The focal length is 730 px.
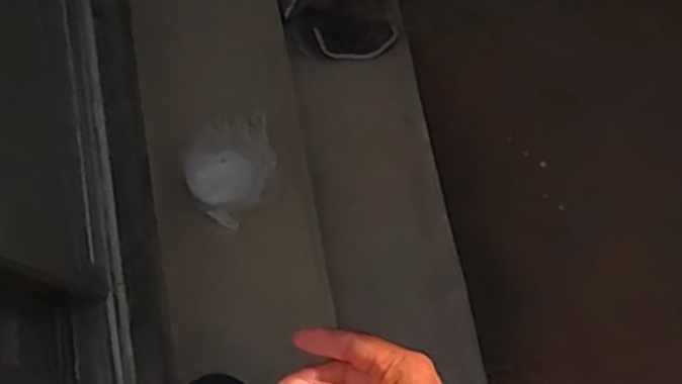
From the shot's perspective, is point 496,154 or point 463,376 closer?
point 463,376

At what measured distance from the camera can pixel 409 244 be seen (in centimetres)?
157.1

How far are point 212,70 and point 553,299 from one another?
3.119ft

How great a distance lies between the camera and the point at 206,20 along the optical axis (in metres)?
1.598

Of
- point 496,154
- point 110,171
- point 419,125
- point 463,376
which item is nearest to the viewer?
point 110,171

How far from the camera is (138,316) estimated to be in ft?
4.349

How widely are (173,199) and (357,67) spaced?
0.544 metres

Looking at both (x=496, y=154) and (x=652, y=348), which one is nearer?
(x=652, y=348)

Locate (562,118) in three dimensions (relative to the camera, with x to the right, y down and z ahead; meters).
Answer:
(0.551, -0.183, 1.817)

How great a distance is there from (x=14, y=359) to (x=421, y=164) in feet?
2.984

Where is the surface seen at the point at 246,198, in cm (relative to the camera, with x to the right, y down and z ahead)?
(-19.2, 1.3, 148.3)

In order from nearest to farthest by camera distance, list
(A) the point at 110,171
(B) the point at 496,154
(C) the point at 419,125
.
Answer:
(A) the point at 110,171 < (C) the point at 419,125 < (B) the point at 496,154

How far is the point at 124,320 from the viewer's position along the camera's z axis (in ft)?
4.277

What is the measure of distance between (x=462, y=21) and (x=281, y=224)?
803 millimetres

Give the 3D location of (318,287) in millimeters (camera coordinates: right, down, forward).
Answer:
(-47, 197, 1504)

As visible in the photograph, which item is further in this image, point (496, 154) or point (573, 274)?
point (496, 154)

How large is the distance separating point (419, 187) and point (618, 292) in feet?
1.761

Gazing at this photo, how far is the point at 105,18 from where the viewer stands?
1511 millimetres

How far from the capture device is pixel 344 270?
1.584 m

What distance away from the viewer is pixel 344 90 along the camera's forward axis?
170.8 cm

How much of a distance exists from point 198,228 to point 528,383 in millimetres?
849

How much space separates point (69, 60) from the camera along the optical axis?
4.395ft

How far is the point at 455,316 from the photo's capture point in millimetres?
1516
